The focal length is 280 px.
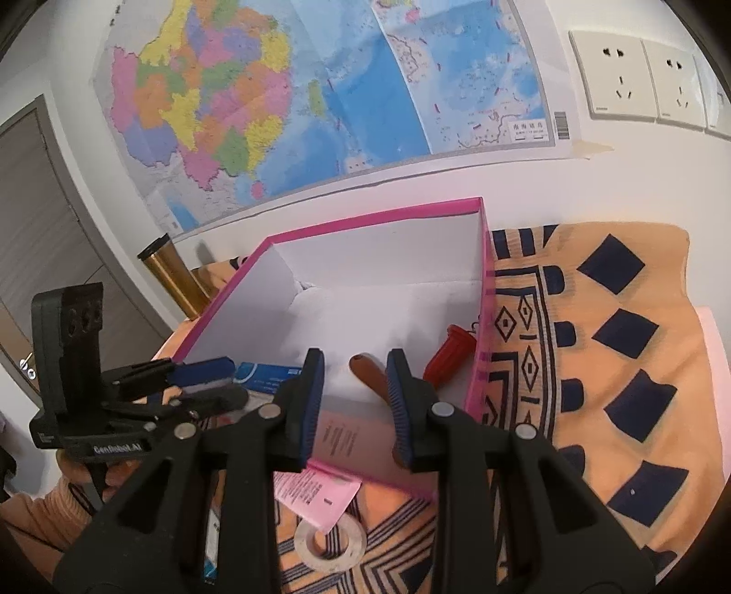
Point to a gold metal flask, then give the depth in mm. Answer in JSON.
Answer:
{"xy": [175, 278], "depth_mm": 506}

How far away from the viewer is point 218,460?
0.204ft

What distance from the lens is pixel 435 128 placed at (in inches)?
9.62

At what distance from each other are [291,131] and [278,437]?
348 mm

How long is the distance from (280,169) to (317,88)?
13.6cm

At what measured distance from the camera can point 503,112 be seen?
20.0 cm

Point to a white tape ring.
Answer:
[330, 541]

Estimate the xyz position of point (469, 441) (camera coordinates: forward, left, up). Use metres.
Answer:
(0.063, -0.031, -0.041)

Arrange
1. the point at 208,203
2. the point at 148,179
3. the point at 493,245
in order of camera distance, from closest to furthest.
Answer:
1. the point at 493,245
2. the point at 208,203
3. the point at 148,179

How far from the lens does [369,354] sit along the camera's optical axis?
0.294 m

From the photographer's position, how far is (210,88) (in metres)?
0.302

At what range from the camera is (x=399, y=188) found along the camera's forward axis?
31.3 centimetres

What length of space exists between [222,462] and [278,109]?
14.43 inches

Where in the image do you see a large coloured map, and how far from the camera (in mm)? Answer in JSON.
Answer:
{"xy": [320, 91], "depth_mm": 261}

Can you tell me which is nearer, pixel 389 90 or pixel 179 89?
pixel 389 90

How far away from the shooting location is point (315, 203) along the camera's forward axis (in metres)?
0.383

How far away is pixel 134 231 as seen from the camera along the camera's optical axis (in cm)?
83.3

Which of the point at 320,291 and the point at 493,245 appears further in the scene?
the point at 320,291

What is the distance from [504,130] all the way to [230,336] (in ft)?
1.269

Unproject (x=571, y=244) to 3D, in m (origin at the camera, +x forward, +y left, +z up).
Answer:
(0.222, -0.222, 0.044)
